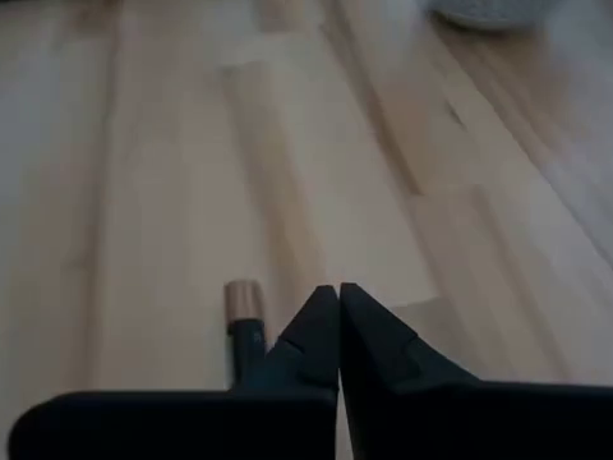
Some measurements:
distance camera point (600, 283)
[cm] 16.5 cm.
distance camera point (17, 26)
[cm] 29.4 cm.
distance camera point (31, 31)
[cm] 28.8 cm.
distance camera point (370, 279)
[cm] 16.8 cm.
